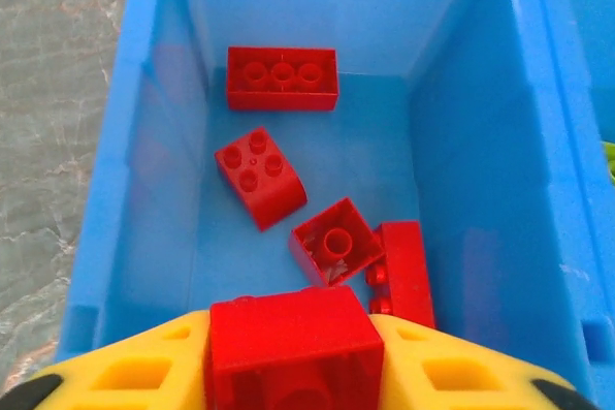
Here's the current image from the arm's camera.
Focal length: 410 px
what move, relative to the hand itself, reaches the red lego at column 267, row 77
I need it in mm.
16 mm to the left; 25 mm up; 168 mm forward
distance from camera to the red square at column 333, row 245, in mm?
192 mm
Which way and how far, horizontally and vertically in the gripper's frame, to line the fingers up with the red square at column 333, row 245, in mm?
19 mm to the right; 37 mm down
